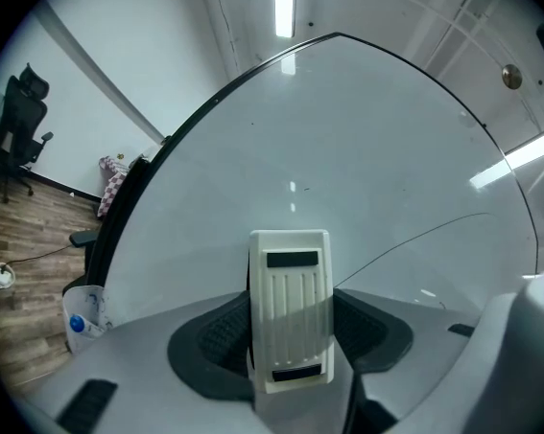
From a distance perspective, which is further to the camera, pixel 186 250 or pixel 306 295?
pixel 186 250

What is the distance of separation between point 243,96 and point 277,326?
256 millimetres

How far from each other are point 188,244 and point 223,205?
5.0 cm

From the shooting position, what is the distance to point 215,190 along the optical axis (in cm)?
14.0

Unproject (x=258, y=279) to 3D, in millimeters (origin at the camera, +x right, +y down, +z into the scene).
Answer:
(-9, 40, 88)

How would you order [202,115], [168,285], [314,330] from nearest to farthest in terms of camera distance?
1. [314,330]
2. [168,285]
3. [202,115]

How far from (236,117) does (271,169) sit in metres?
0.088

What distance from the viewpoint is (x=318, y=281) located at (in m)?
0.087

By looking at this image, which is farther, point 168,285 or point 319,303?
point 168,285

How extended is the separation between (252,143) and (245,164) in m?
0.028

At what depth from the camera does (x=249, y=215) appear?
0.432ft

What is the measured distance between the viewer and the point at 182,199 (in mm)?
139

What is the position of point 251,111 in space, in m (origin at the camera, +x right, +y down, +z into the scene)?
(-0.028, -0.133, 0.161)

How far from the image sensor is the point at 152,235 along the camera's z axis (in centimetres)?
13.4

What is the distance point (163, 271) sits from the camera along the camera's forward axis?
0.407 feet

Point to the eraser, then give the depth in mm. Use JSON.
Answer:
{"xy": [287, 307], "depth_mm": 80}

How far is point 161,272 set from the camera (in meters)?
0.124

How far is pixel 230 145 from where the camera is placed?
0.491ft
